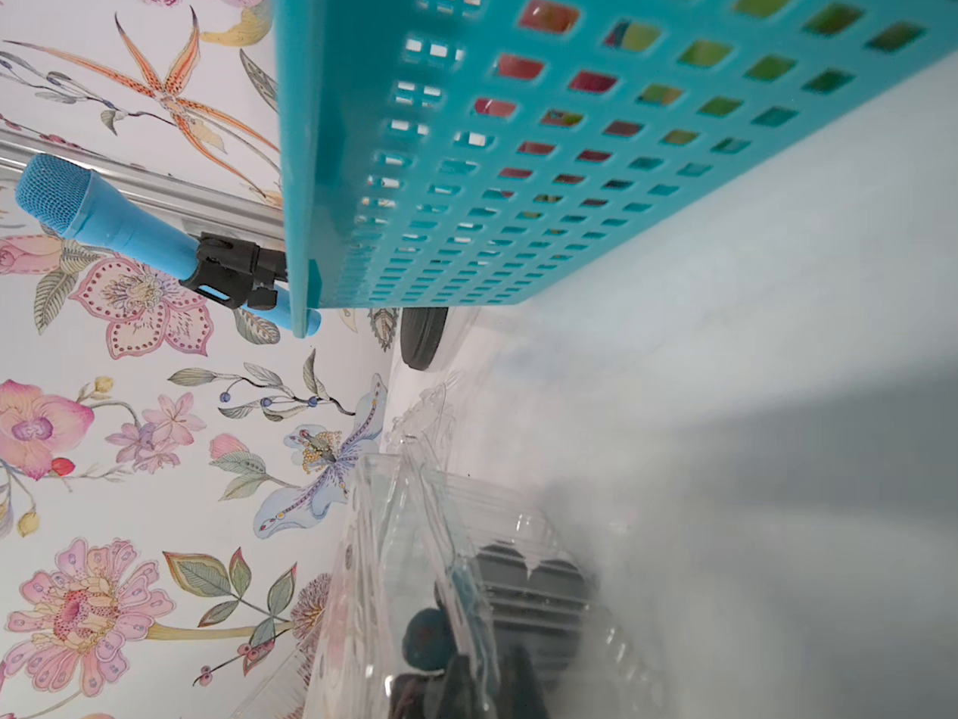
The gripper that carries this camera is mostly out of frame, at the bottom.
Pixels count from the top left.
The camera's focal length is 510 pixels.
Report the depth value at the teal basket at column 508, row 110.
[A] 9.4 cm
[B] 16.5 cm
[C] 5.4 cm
[A] 9.4 cm
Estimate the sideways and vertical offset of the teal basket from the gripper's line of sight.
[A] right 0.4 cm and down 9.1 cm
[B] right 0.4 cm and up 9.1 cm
[B] right 0.4 cm and up 9.1 cm
